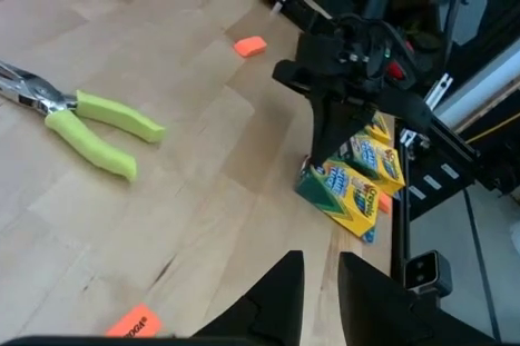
Counting only the direction the gripper points, the pliers is ahead of the jaw tips by 0.181 meters.
Seen from the wrist camera, the Crayola crayon box @ (340, 190) is offset from the fingertips by 0.052 meters right.
The horizontal offset in the image from the tool tip to the pliers is 0.214 meters left.
From the wrist cam's viewpoint, getting the tool on the pliers means going up.
